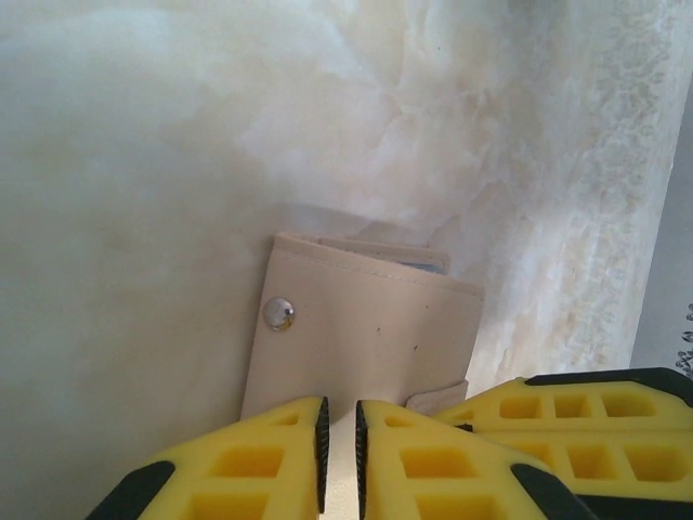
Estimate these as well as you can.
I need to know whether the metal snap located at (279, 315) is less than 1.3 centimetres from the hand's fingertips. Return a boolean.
false
